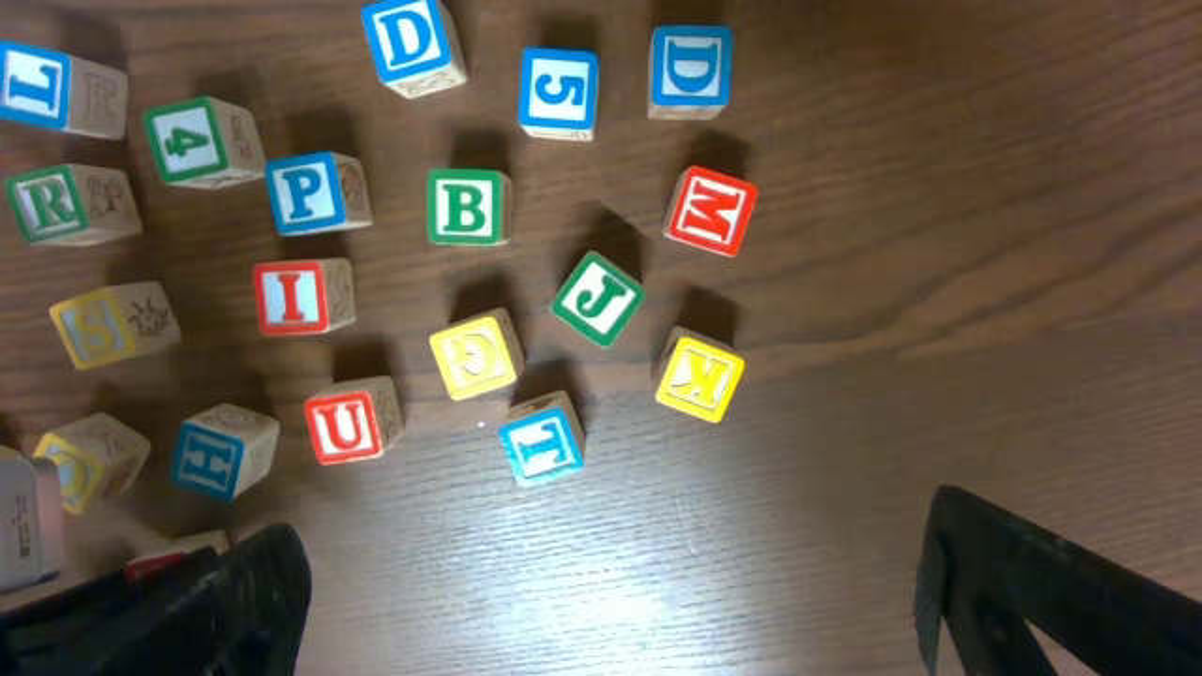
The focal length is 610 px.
Jaw opening for the green-faced cube located at (598, 299)?

0.030 m.

Jaw opening for the yellow block located at (699, 382)?
a: 0.064 m b: 0.044 m c: 0.031 m

c: 0.031 m

The blue-framed block located at (61, 92) — depth?
a: 0.149 m b: 0.246 m

b: 0.246 m

What distance is there between the blue-framed block located at (61, 92) and the yellow block located at (699, 382)?
a: 0.288 m b: 0.586 m c: 1.196 m

a: 0.288 m

